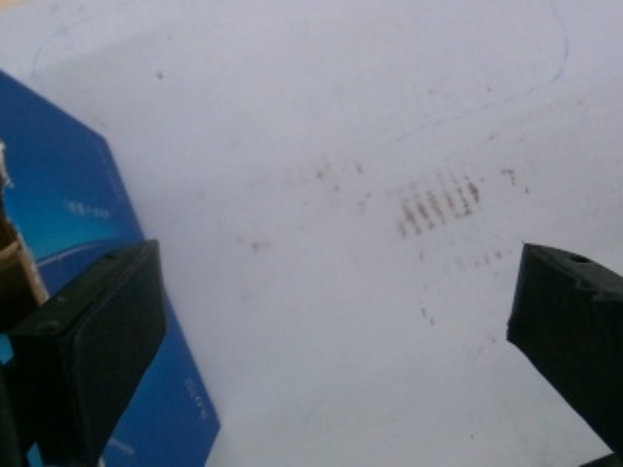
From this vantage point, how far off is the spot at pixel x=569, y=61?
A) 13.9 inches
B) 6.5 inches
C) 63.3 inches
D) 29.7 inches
A) 13.9 inches
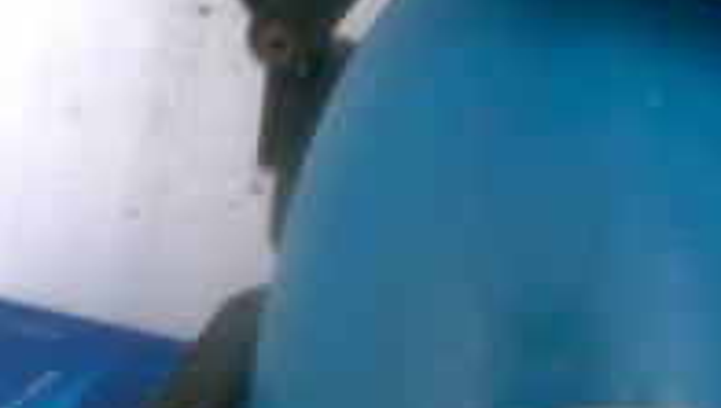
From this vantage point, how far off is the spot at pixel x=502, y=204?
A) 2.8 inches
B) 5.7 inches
A) 2.8 inches
